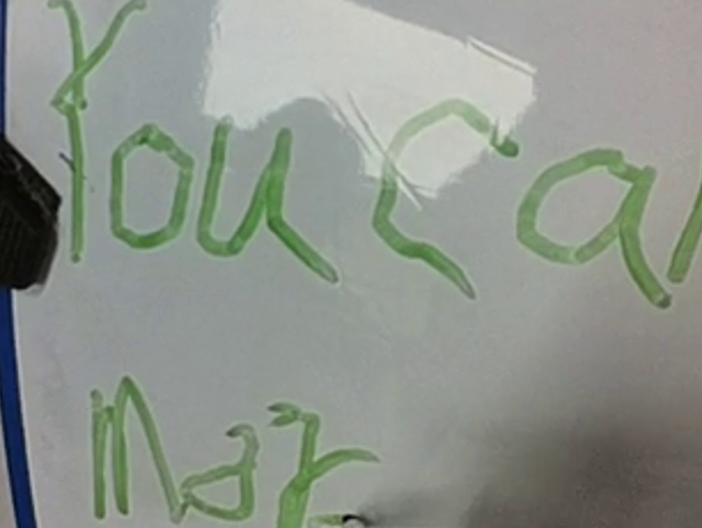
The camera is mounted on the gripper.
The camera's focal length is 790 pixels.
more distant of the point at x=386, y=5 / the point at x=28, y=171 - the point at x=28, y=171
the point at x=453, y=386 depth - 5.0 in
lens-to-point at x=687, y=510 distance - 4.8 in
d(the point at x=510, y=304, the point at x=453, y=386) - 0.7 in
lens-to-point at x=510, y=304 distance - 4.8 in
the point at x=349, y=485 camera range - 5.5 in
